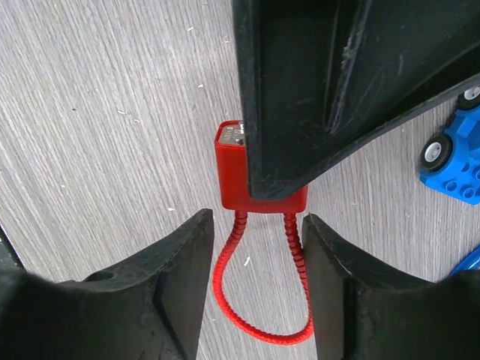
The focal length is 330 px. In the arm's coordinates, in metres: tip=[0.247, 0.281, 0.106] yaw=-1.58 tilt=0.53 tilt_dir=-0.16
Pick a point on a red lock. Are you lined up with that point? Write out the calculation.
Red lock: at (238, 202)
Spot straight below the gripper: (248, 159)
Offset right in the image ≈ -0.008 m
Offset up in the image ≈ 0.019 m (as if seen from straight overhead; perspective puts the point's pixel below the landing spot)
Image right, in the arm's axes = (cos(yaw), sin(yaw)) = (cos(-1.58), sin(-1.58)) = (-0.009, -1.000)
Image up, in the arm's axes = (-sin(yaw), cos(yaw)) = (1.000, -0.009)
Move = offset right × image right + offset up × image up = -0.008 × (-0.009, -1.000) + 0.019 × (1.000, -0.009) = (0.019, 0.008) m
New position = tip + move = (0.247, 0.281) + (0.019, 0.008) = (0.266, 0.289) m
Distance to move = √(0.019² + 0.008²) = 0.021 m
Lined up (within 0.02 m)? 0.021 ≥ 0.02, so no
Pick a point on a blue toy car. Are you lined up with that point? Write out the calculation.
Blue toy car: at (459, 172)
Spot straight below the gripper: (248, 159)
Offset right in the image ≈ 0.149 m
Offset up in the image ≈ -0.007 m
Image right, in the arm's axes = (cos(yaw), sin(yaw)) = (cos(-1.58), sin(-1.58)) = (-0.009, -1.000)
Image up, in the arm's axes = (-sin(yaw), cos(yaw)) = (1.000, -0.009)
Move = offset right × image right + offset up × image up = 0.149 × (-0.009, -1.000) + (-0.007) × (1.000, -0.009) = (-0.008, -0.149) m
New position = tip + move = (0.247, 0.281) + (-0.008, -0.149) = (0.239, 0.132) m
Distance to move = √((-0.008)² + (-0.149)²) = 0.149 m
Lined up (within 0.02 m)? 0.149 ≥ 0.02, so no
